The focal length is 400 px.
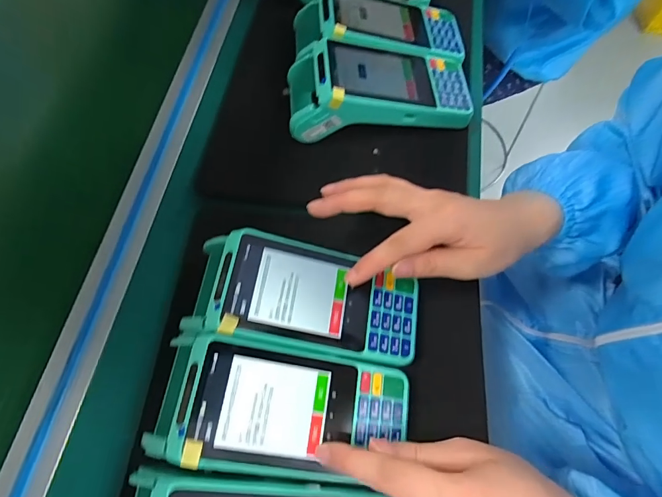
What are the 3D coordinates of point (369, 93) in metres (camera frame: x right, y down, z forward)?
(0.033, -0.134, 0.350)

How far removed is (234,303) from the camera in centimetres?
26.9

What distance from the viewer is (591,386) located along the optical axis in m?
0.35

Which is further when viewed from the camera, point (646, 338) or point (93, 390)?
point (93, 390)

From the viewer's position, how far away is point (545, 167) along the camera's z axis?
334 mm

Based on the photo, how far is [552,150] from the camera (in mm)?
1556

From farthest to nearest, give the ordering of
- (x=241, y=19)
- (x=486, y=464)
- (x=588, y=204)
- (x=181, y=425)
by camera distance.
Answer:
1. (x=241, y=19)
2. (x=588, y=204)
3. (x=181, y=425)
4. (x=486, y=464)

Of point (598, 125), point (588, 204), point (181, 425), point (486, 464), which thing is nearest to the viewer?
point (486, 464)

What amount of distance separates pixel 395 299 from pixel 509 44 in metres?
0.61

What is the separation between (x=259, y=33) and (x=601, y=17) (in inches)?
18.22

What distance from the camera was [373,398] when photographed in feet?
0.89

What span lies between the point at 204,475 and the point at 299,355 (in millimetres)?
87

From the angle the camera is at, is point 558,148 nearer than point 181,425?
No

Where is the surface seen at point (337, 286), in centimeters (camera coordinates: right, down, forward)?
(0.4, 2.8, 29.5)

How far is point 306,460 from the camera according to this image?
0.25 meters

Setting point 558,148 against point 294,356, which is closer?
point 294,356

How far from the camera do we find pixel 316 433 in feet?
0.83

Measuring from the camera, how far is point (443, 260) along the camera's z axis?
27.3cm

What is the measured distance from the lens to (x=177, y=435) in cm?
23.5

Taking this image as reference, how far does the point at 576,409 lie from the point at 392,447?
8.82 inches

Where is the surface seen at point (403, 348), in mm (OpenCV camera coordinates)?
(52, 72, 290)

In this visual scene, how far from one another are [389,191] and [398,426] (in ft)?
0.53

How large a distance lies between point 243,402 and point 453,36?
393mm
